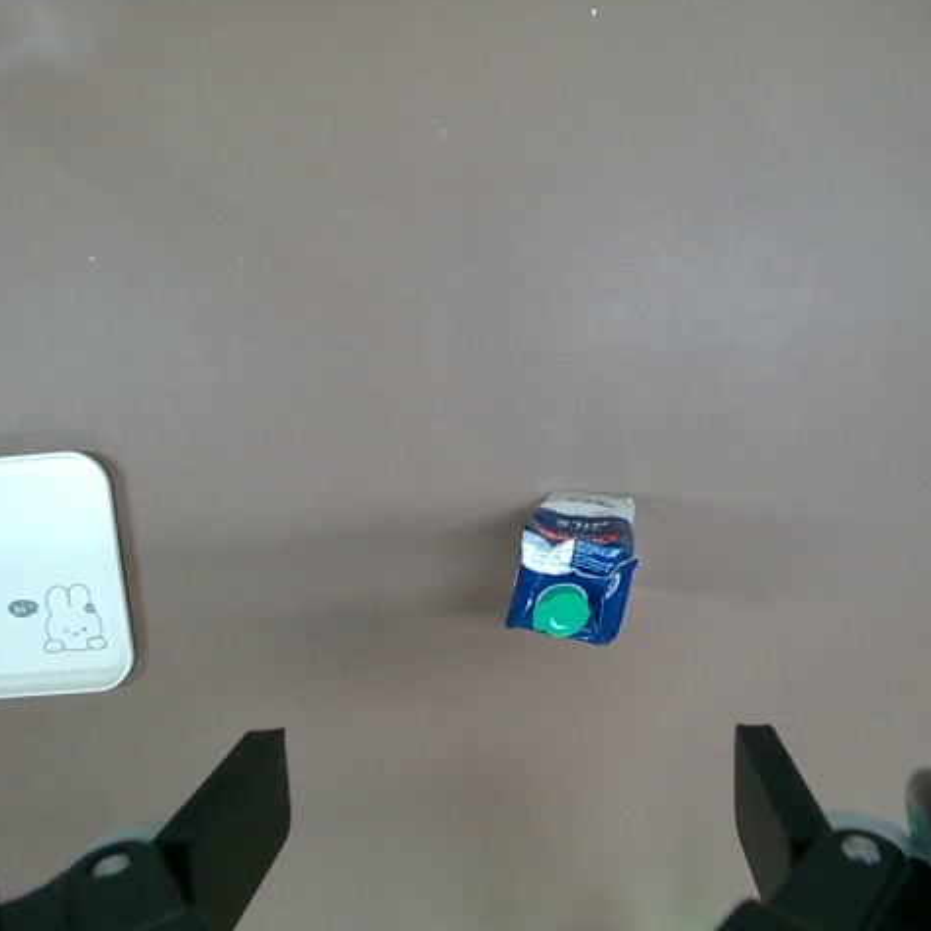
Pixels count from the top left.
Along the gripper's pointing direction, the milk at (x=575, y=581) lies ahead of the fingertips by 29.5 cm.
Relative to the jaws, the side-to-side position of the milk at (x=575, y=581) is 2.2 cm to the right.
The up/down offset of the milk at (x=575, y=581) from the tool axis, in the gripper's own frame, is 4.6 cm down.
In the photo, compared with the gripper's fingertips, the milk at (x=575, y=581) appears higher.
